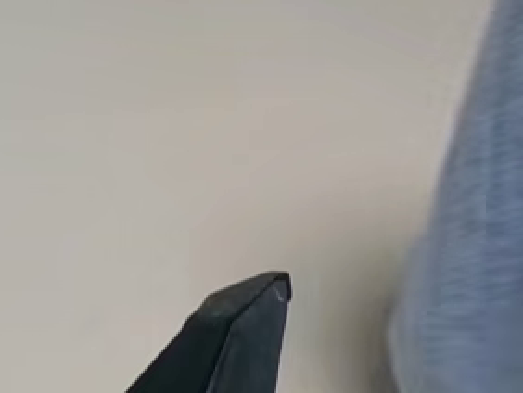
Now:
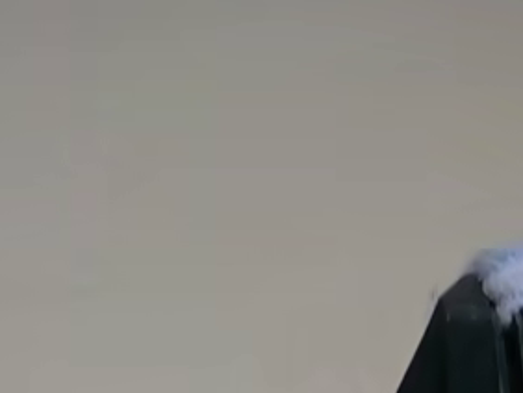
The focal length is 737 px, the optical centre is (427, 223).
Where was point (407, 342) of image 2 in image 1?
out of view
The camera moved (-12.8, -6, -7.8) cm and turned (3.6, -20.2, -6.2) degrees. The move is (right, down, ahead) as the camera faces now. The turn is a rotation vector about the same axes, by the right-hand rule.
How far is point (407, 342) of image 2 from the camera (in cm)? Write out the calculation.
Same point in image 1: out of view, so can't triangulate
Estimated depth: about 32.6 cm
